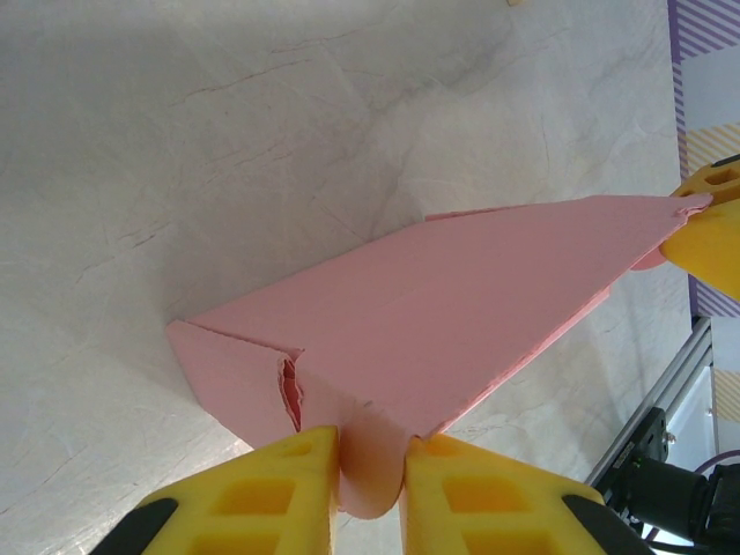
Q: For this image, is the camera closer to the surface at (x=195, y=211) or not, when compared with the paper box at (x=463, y=312)?
1) Yes 2) No
A: 2)
Q: So how far away from us is the surface at (x=41, y=519) in this picture?
1) 158 mm 2) 92 mm
A: 1)
Q: From where this photo was taken, how far away is the surface at (x=352, y=328)?
1) 124 mm 2) 65 mm
A: 1)
Q: What distance separates the surface at (x=590, y=51) from the camera?
1) 1048 mm 2) 638 mm 3) 388 mm
A: 3)
Q: Work out how far the surface at (x=591, y=291) is from the camera's viewpoint.
1) 113 mm 2) 328 mm 3) 192 mm
A: 1)
Q: Checking: how far is the surface at (x=20, y=227) from my camera right now?
1) 233 mm 2) 97 mm 3) 150 mm 4) 62 mm
A: 3)
Q: how far is the surface at (x=296, y=468) from the paper box at (x=463, y=312) in real life
1) 34 mm 2) 62 mm 3) 18 mm 4) 114 mm
A: 2)
Q: camera to the surface at (x=296, y=468) distance pls
1) 155 mm 2) 72 mm 3) 33 mm 4) 335 mm
A: 2)
